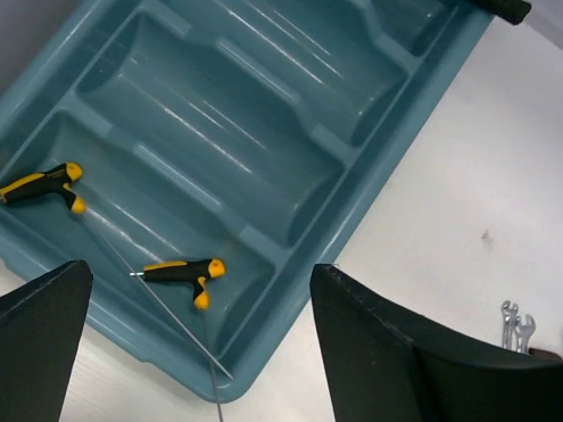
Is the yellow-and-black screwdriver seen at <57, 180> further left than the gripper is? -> yep
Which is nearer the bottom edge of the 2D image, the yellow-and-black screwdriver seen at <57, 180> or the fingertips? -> the fingertips
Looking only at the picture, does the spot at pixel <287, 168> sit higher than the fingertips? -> yep
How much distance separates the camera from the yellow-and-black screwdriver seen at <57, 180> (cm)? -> 40.3cm
